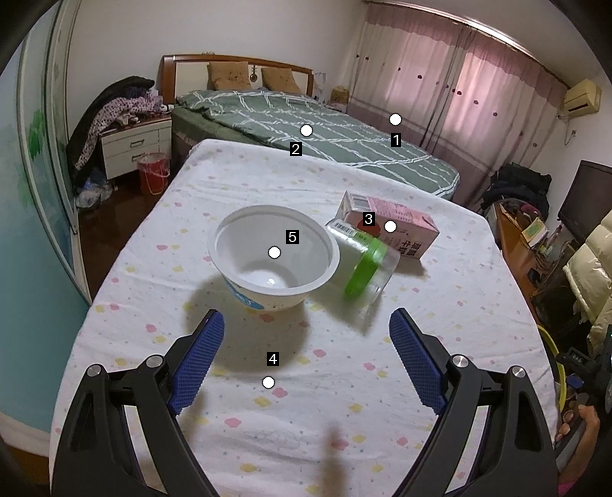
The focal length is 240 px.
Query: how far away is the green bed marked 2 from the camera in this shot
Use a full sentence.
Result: From the lens, the green bed marked 2 is about 136.0 cm away.
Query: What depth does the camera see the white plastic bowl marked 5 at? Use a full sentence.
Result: The camera's distance to the white plastic bowl marked 5 comes out to 21.4 cm.
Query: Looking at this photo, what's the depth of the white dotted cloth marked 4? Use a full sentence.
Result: Relative to the camera, the white dotted cloth marked 4 sits at a depth of 14.2 cm.
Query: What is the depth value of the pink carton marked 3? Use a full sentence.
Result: The photo places the pink carton marked 3 at a depth of 24.9 cm.
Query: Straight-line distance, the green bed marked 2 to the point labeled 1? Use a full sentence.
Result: The green bed marked 2 and the point labeled 1 are 202.7 cm apart.
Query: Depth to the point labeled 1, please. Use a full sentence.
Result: The point labeled 1 has a depth from the camera of 262.5 cm.
